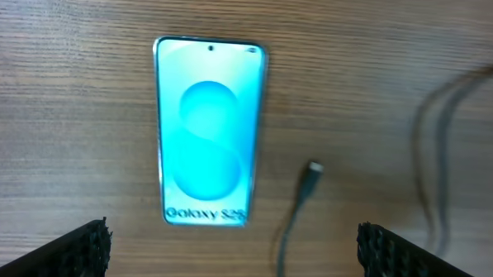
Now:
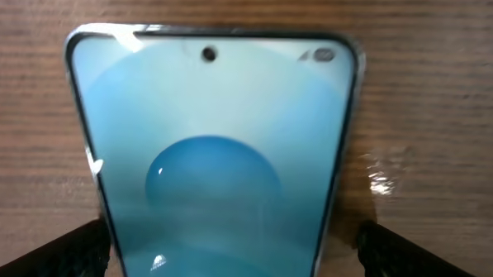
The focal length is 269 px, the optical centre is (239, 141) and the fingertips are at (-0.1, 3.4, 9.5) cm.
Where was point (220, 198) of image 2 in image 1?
[212, 110]
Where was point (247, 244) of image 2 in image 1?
[223, 135]
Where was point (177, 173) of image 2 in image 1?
[194, 97]
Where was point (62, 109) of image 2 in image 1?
[143, 69]
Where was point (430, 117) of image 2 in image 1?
[297, 78]
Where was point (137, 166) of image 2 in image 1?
[177, 93]
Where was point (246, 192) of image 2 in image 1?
[223, 107]
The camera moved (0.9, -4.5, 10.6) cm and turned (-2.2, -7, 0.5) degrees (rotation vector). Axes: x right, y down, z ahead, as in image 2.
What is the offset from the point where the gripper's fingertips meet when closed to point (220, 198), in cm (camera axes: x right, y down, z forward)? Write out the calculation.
Same point in image 1: (212, 110)
Lens distortion: small
Without the rotation = (212, 110) rotated by (2.2, 7, -0.5) degrees = (245, 100)
Shift in y = 100 - 198 = -98 px
Pixels from centre = 100 - 141 = -41 px
Depth = (focal length × move down - pixels from centre × move ahead) / shift = (269 × (-4.5) - (-41) × 10.6) / (-98) = (-1210.5 - (-434.6)) / (-98) = -775.9 / (-98) = 7.9 cm
Right of the camera = (x - centre x) × depth / focal length = (220 - 239) × 7.9 / 269 = -0.6 cm
Down from the camera = (y - centre y) × depth / focal length = (198 - 141) × 7.9 / 269 = 1.7 cm
Offset = (right, down, depth) - fingertips = (-0.6, 1.7, 7.9) - (-0.1, 3.4, 9.5) = (-0.5, -1.7, -1.6) cm
Would closing now pinch that exact spot? no
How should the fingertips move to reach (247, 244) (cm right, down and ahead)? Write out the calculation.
Same point in image 1: (223, 135)
Lens distortion: small
Without the rotation = (223, 135) rotated by (2.2, 7, -0.5) degrees = (256, 125)
Shift in y = 125 - 244 = -119 px
Pixels from centre = 125 - 141 = -16 px
Depth = (focal length × move down - pixels from centre × move ahead) / shift = (269 × (-4.5) - (-16) × 10.6) / (-119) = (-1210.5 - (-169.6)) / (-119) = -1040.9 / (-119) = 8.7 cm
Right of the camera = (x - centre x) × depth / focal length = (247 - 239) × 8.7 / 269 = 0.3 cm
Down from the camera = (y - centre y) × depth / focal length = (244 - 141) × 8.7 / 269 = 3.3 cm
Offset = (right, down, depth) - fingertips = (0.3, 3.3, 8.7) - (-0.1, 3.4, 9.5) = (0.4, -0.1, -0.8) cm
Would closing now pinch that exact spot? yes
